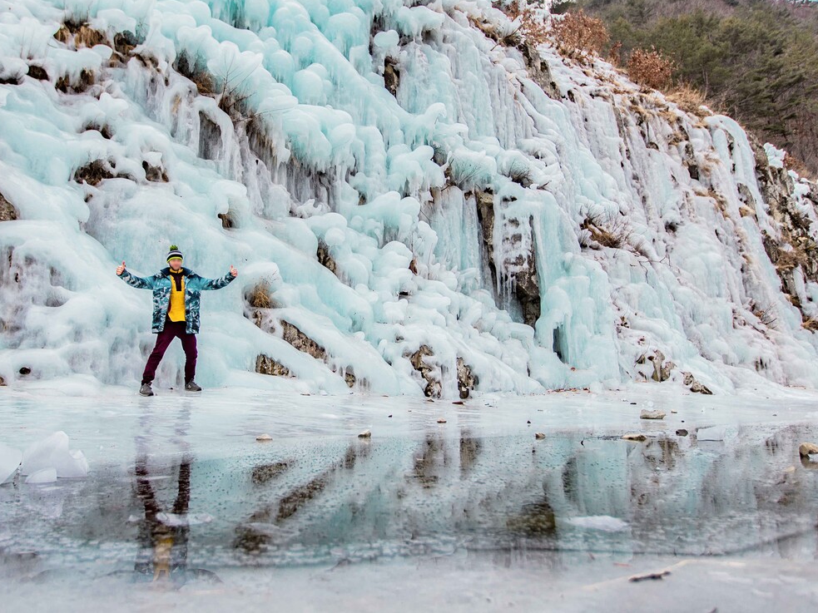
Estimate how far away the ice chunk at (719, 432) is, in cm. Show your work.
Endpoints: (696, 433), (737, 433)
Real span ≈ 22.9 cm
Apparent span = 737 - 696 = 41 px
Focal length ≈ 620 px
Distance from the camera = focal length * real span / apparent span = 620 * 22.9 / 41 = 346.3 cm
